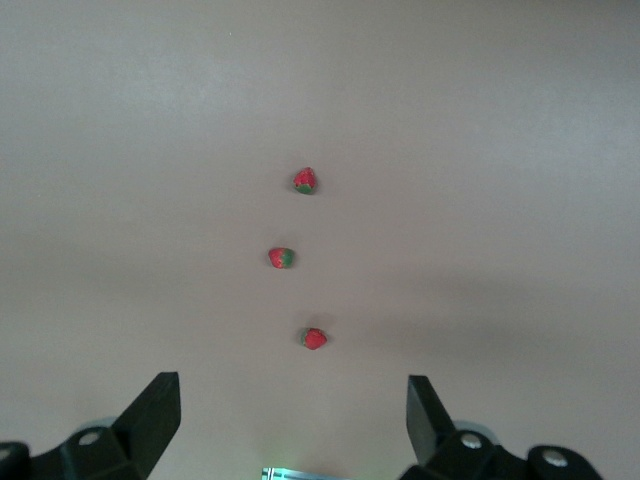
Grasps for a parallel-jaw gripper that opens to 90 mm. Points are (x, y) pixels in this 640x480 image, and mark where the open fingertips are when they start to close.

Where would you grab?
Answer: [[279, 271], [282, 240]]

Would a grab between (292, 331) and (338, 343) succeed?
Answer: Yes

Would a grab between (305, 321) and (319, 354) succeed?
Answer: Yes

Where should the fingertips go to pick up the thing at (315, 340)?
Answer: [[297, 335], [332, 339]]

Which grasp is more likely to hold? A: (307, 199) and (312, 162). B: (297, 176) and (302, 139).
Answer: A

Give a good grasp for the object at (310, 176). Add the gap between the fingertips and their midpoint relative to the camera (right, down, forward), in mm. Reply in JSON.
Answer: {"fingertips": [[293, 169], [318, 193]], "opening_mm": 49, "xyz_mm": [-23, -87, 559]}

